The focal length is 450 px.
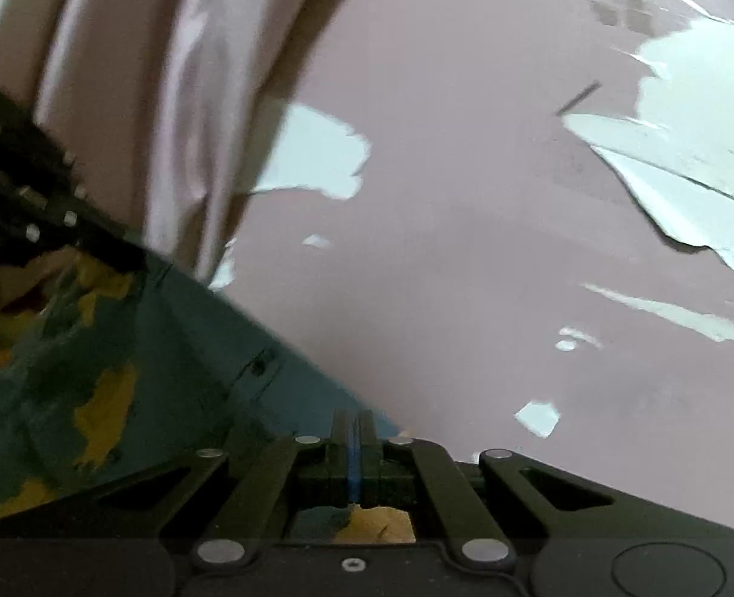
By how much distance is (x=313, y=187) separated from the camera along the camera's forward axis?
0.369 meters

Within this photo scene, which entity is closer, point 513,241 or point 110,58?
point 513,241

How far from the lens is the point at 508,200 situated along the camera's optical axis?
278 millimetres

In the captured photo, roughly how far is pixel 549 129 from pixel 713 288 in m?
0.141

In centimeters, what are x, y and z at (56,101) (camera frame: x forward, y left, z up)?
(31.3, 28.3, 18.5)

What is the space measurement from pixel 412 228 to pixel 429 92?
0.335ft

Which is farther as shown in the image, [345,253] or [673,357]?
[345,253]

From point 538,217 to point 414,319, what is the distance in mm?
116

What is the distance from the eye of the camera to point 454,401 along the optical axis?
0.313 meters

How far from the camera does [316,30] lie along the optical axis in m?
0.351

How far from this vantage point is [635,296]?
0.770 ft

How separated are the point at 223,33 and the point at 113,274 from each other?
227 millimetres

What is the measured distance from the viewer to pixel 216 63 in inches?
12.96

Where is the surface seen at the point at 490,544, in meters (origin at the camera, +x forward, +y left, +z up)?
(0.053, -0.017, -0.033)

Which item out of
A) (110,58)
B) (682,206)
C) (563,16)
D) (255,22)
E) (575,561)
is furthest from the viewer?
(110,58)

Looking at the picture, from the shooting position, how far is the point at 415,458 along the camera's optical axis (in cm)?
9.5

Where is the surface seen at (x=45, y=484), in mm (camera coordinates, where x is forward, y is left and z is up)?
(206, 196, -112)

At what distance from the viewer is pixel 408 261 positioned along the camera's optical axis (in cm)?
32.5

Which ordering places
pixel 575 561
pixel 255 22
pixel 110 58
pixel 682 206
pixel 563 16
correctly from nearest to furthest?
1. pixel 575 561
2. pixel 682 206
3. pixel 563 16
4. pixel 255 22
5. pixel 110 58

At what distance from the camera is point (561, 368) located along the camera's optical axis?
0.874ft

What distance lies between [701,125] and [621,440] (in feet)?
0.659

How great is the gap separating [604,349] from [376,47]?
10.95 inches

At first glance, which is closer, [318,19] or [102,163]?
[318,19]
